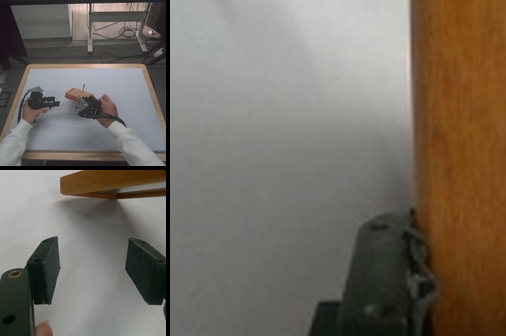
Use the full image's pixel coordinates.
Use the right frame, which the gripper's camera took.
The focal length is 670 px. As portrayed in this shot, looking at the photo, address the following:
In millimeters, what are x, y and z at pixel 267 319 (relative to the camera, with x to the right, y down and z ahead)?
(-21, 47, 208)

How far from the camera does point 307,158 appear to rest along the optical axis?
0.239 m

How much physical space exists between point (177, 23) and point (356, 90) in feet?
0.226

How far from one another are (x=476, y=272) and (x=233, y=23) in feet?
0.570

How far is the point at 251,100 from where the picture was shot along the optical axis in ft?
0.772

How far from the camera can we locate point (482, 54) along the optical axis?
3.95 inches

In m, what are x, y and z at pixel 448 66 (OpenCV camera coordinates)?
(0.017, -0.015, 0.100)

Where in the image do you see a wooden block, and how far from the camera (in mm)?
[486, 168], 94 mm

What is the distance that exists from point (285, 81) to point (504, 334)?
0.172m

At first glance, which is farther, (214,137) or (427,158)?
(214,137)

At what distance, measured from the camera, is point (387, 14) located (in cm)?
28.9

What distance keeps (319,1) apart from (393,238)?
0.188 m

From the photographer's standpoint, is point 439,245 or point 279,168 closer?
point 439,245

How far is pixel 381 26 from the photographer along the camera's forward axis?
285mm

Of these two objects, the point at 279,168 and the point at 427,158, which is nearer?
the point at 427,158

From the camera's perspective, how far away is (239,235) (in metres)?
0.214

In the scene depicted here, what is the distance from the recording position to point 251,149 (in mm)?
229

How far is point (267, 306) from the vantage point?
8.26 inches
